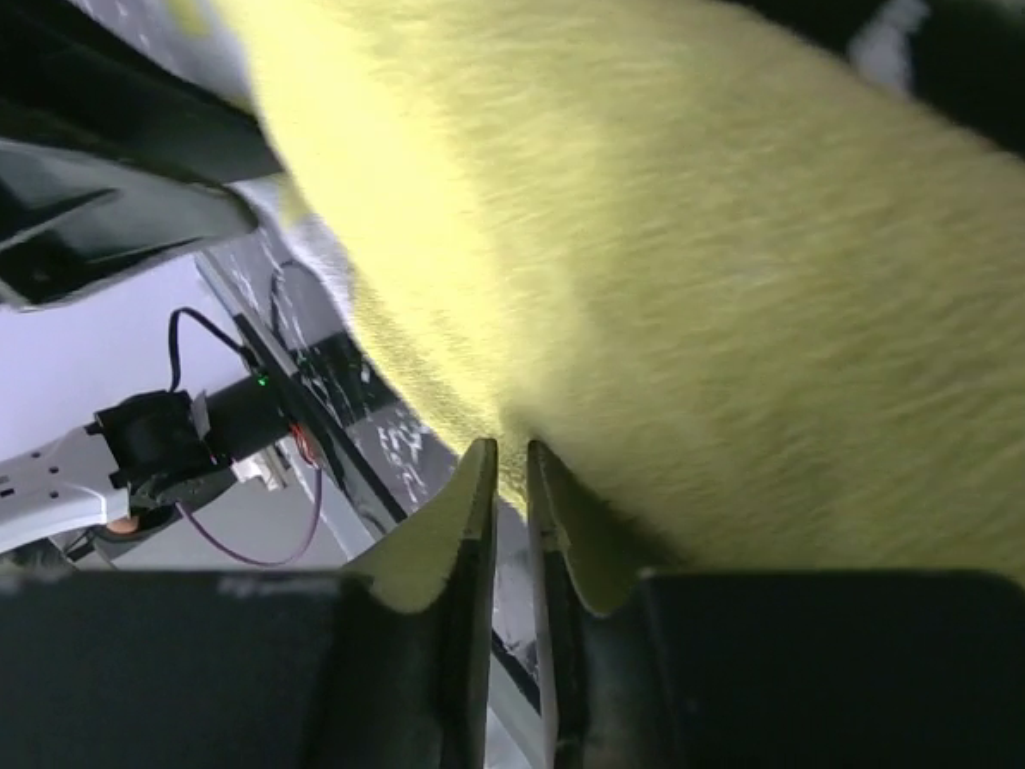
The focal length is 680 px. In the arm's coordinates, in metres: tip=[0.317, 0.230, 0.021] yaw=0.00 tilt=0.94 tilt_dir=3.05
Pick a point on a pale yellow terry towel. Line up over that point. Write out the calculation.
Pale yellow terry towel: pixel (652, 245)
Where the gripper would land: (511, 452)
Offset right in the image ≈ 0.027 m
Offset up in the image ≈ 0.069 m
Image right, in the arm's axes = (cos(yaw), sin(yaw)) = (cos(0.00), sin(0.00)) = (1.000, 0.000)
Image up, in the arm's axes = (-sin(yaw), cos(yaw)) = (0.000, 1.000)
Move = offset right × image right + offset up × image up = 0.027 × (1.000, 0.000) + 0.069 × (0.000, 1.000) = (0.027, 0.069) m
Target = tip + move = (0.317, 0.230) + (0.027, 0.069) = (0.344, 0.299) m
Length of the move = √(0.027² + 0.069²) = 0.074 m
Lined up already (within 0.02 m)? 0.074 ≥ 0.02, so no
